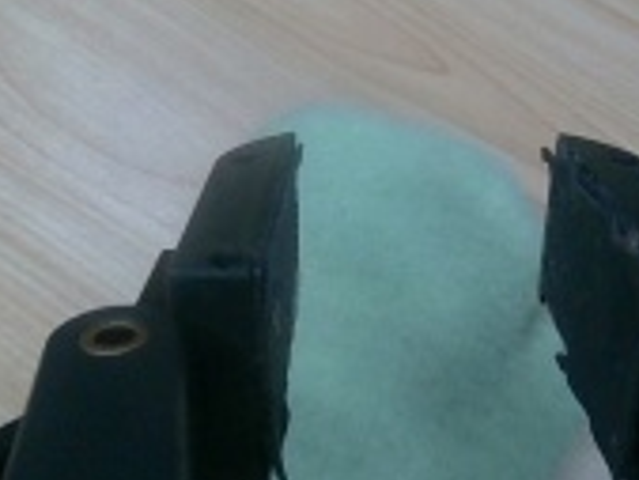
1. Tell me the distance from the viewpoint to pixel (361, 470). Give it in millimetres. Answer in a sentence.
Looking through the camera, pixel (361, 470) is about 149 millimetres away.
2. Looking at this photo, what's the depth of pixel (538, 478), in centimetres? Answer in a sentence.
In camera coordinates, pixel (538, 478) has a depth of 15.6 centimetres.
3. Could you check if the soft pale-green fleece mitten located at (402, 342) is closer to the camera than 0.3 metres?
Yep
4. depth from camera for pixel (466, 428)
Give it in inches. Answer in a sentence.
Pixel (466, 428) has a depth from the camera of 6.0 inches.
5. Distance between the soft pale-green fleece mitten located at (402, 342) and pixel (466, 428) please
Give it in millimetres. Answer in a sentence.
The soft pale-green fleece mitten located at (402, 342) and pixel (466, 428) are 20 millimetres apart.
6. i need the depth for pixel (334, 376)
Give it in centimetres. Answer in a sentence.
The distance between the lens and pixel (334, 376) is 15.6 centimetres.
